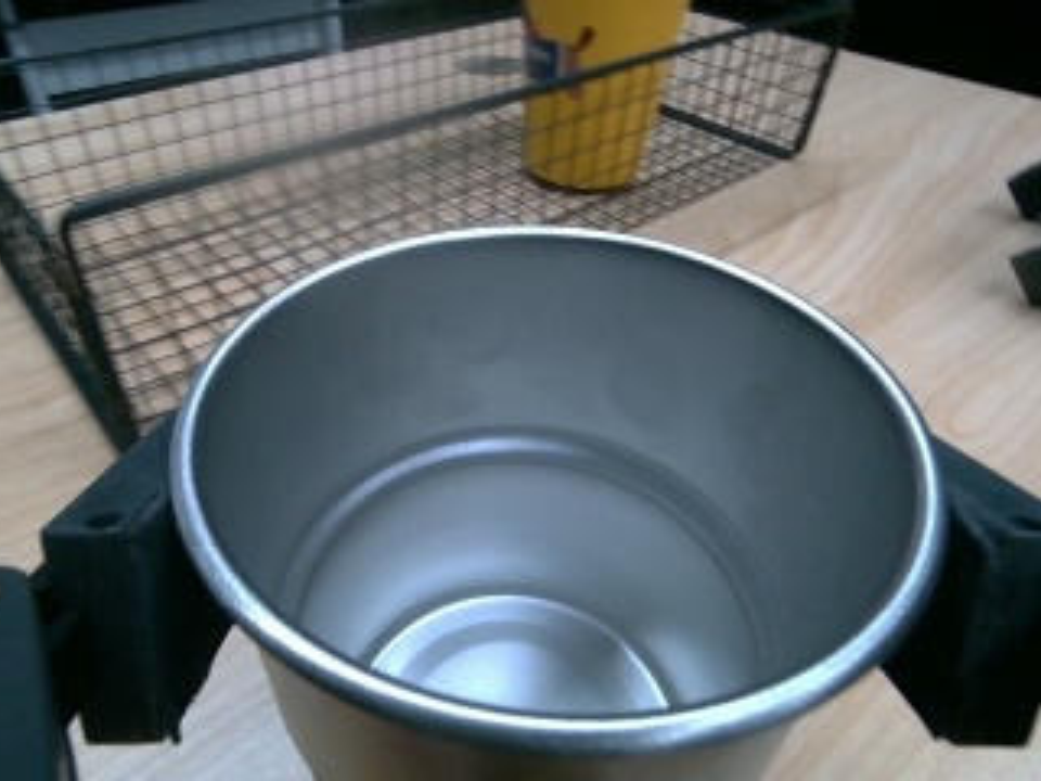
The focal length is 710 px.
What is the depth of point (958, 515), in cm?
6.4
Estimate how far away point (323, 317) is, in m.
0.088
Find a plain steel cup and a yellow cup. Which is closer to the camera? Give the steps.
Plain steel cup: pixel (557, 499), depth ≈ 11.8 cm
Yellow cup: pixel (587, 125), depth ≈ 32.1 cm
Depths: 11.8 < 32.1
Answer: plain steel cup
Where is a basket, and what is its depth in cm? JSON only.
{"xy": [242, 131], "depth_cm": 40.0}
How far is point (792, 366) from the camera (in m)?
0.084
